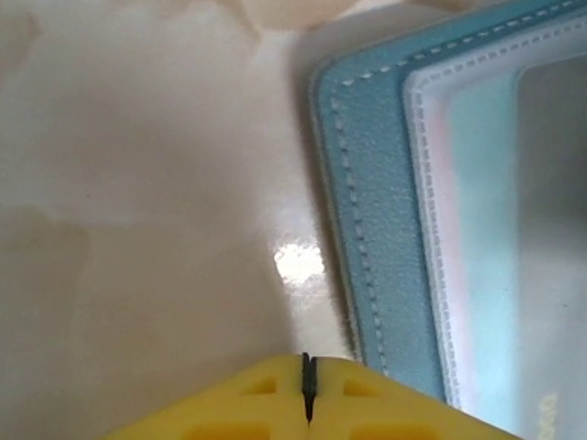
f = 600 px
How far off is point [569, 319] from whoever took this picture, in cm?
11.1
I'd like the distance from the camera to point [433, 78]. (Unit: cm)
8.4
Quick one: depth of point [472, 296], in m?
0.101
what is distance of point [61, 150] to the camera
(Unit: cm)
7.2
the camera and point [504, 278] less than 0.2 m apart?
yes
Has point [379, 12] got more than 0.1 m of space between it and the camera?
no
